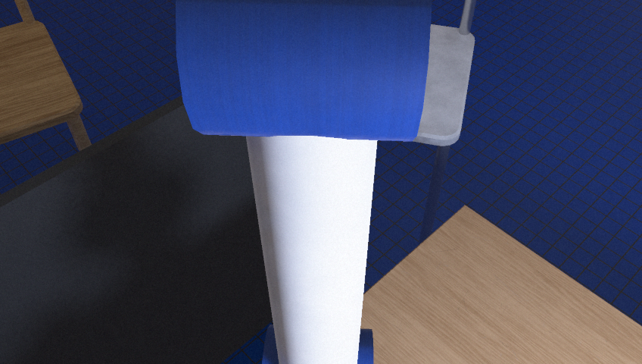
For point column 251, row 196 and point column 310, row 277, how much farther from the camera is the first?
a) 75.6 cm
b) 132.3 cm
a
What's the camera depth reading for point column 344, row 302?
a) 13.1 cm
b) 43.6 cm
c) 23.9 cm
d) 7.2 cm
b
Work out which of point column 253, row 158 and point column 253, row 244 is closer to the camera.
a) point column 253, row 244
b) point column 253, row 158
b
39 cm: is point column 229, row 22 farther than that from the camera?
a) Yes
b) No
b
the depth at point column 565, row 303?
a) 80.9 cm
b) 143.9 cm
c) 256.0 cm
a
